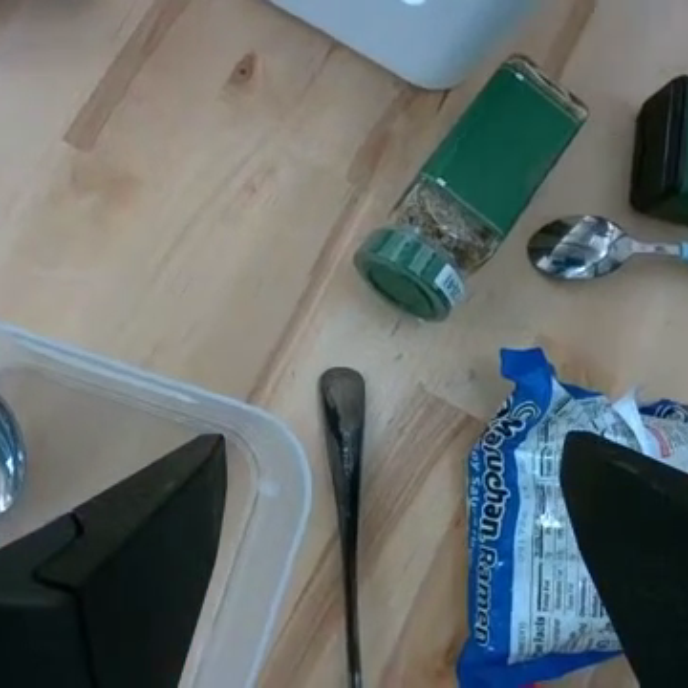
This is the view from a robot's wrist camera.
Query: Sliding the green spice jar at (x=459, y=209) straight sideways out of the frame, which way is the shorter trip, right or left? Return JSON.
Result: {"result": "right"}
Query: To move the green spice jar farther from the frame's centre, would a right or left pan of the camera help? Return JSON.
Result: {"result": "left"}
